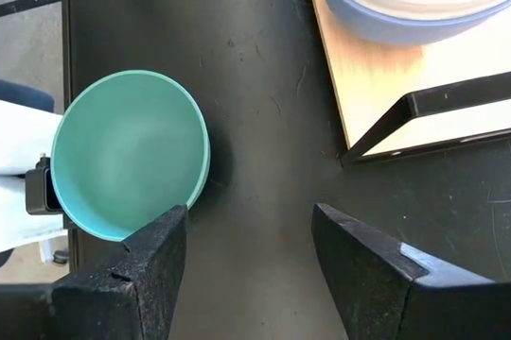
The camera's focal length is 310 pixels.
Please say distance from gripper finger tip until the black bracket at (419, 108). Answer in centimeters.
Answer:
7.8
Is the pale blue bowl at (410, 14) positioned to the left or right of the gripper in this frame?
Answer:
right
For the next grasp on the teal bowl at (132, 155), shift left or shift right?
Answer:
left
Up-down offset from the TCP line to the pale blue bowl at (410, 14), per the wrist camera? Answer in centimeters.
Answer:
up 8.0
